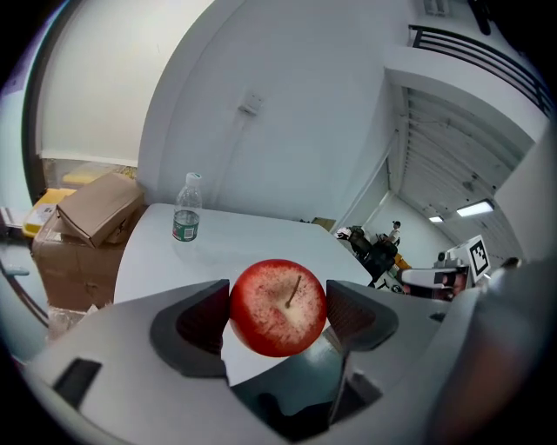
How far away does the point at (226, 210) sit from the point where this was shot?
69.5 cm
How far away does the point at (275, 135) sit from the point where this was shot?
58.5 cm
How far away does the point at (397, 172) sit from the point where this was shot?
278.6 cm
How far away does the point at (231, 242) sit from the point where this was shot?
44.3 cm
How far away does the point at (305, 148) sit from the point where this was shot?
73.9 cm
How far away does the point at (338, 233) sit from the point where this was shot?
270.6 cm
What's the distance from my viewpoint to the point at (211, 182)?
55.2 cm
